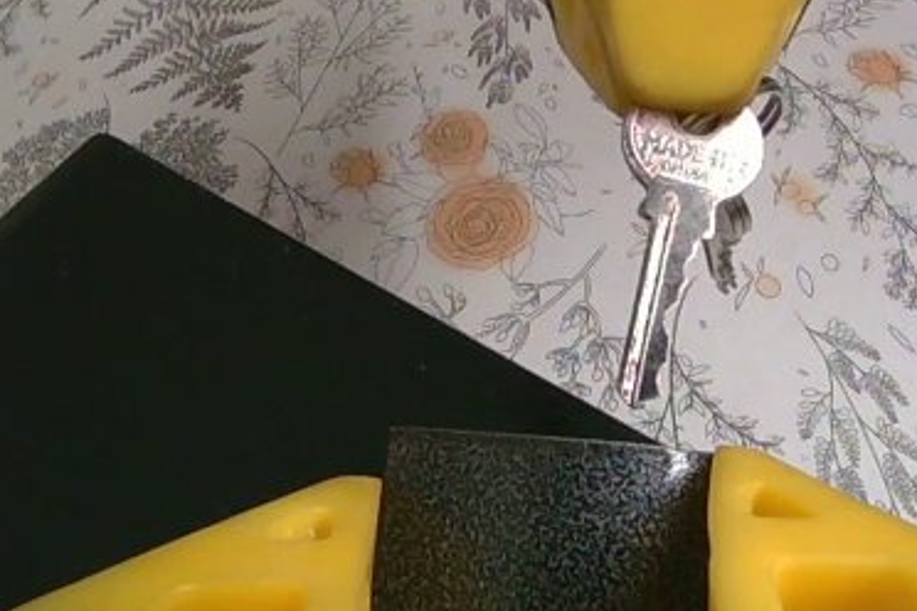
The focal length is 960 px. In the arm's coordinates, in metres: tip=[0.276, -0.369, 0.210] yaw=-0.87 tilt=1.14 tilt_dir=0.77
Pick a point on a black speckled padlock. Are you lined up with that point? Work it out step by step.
Black speckled padlock: pixel (541, 597)
Going straight down, the gripper lands at: (532, 515)
Error right in the picture ≈ 0.001 m
Error up in the picture ≈ -0.009 m
Picture right, in the arm's axes = (cos(yaw), sin(yaw)) = (cos(-0.87), sin(-0.87)) = (0.645, -0.764)
Picture up, in the arm's axes = (-sin(yaw), cos(yaw)) = (0.764, 0.645)
Move = error right · picture right + error up · picture up = 0.001 · (0.645, -0.764) + (-0.009) · (0.764, 0.645) = (-0.006, -0.007) m
Target = tip + move = (0.276, -0.369) + (-0.006, -0.007) = (0.270, -0.376) m
Length of the move = √((-0.006)² + (-0.007)²) = 0.009 m
Lined up (within 0.02 m)? 0.009 < 0.02, so yes
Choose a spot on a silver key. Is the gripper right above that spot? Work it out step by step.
Silver key: pixel (659, 250)
Going straight down, the gripper lands at: (532, 515)
Error right in the picture ≈ 0.015 m
Error up in the picture ≈ 0.028 m
Picture right, in the arm's axes = (cos(yaw), sin(yaw)) = (cos(-0.87), sin(-0.87)) = (0.645, -0.764)
Picture up, in the arm's axes = (-sin(yaw), cos(yaw)) = (0.764, 0.645)
Move = error right · picture right + error up · picture up = 0.015 · (0.645, -0.764) + 0.028 · (0.764, 0.645) = (0.031, 0.007) m
Target = tip + move = (0.276, -0.369) + (0.031, 0.007) = (0.307, -0.362) m
Length of the move = √(0.031² + 0.007²) = 0.032 m
Lined up (within 0.02 m)? 0.032 ≥ 0.02, so no
